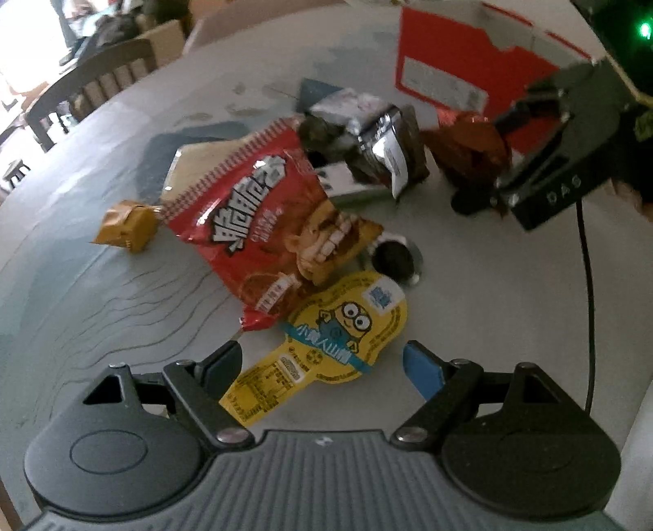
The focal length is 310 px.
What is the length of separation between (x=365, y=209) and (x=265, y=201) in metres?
0.08

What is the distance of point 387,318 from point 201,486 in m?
0.14

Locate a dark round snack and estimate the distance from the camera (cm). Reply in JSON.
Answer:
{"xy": [391, 259], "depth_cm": 18.4}

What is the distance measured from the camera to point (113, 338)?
0.17m

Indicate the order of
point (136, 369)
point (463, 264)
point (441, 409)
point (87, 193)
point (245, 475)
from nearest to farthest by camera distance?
point (245, 475) < point (441, 409) < point (136, 369) < point (463, 264) < point (87, 193)

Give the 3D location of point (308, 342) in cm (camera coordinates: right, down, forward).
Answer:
(-0.8, 3.8, 16.1)

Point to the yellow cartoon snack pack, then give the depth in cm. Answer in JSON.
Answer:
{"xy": [326, 339], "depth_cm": 16.2}

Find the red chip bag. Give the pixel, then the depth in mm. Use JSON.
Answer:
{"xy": [261, 220], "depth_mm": 167}

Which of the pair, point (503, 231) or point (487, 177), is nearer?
point (487, 177)

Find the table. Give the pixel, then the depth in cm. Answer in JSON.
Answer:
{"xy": [94, 294], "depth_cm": 19.0}

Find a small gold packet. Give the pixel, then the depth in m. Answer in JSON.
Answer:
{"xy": [126, 222], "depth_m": 0.193}

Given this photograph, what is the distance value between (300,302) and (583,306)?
21.4 centimetres

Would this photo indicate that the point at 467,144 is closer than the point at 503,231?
Yes

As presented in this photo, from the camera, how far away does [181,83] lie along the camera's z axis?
34.6cm

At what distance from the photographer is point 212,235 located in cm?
16.7

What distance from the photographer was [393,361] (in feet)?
0.54

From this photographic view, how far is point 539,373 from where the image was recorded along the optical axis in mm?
77

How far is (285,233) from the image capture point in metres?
0.17

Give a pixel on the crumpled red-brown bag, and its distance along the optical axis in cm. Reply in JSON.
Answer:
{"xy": [469, 150], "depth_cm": 17.7}

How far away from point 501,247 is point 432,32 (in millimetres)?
219

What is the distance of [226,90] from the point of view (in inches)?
12.57

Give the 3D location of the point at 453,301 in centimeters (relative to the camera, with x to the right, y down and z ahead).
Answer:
(8.2, 1.8, 17.9)

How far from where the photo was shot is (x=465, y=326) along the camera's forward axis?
171 millimetres
